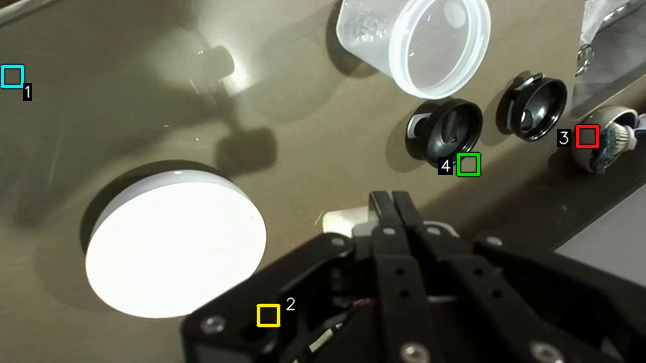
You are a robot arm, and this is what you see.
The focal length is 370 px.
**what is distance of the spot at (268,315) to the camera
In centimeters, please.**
Approx. 8.9 cm.

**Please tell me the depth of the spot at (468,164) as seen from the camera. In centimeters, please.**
Approx. 61.2 cm.

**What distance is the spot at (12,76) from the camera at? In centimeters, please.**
Approx. 29.1 cm.

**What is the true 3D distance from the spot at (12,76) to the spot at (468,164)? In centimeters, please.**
Approx. 58.2 cm.

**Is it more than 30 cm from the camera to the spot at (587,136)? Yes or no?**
Yes.

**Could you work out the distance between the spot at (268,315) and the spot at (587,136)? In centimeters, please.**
Approx. 85.0 cm.

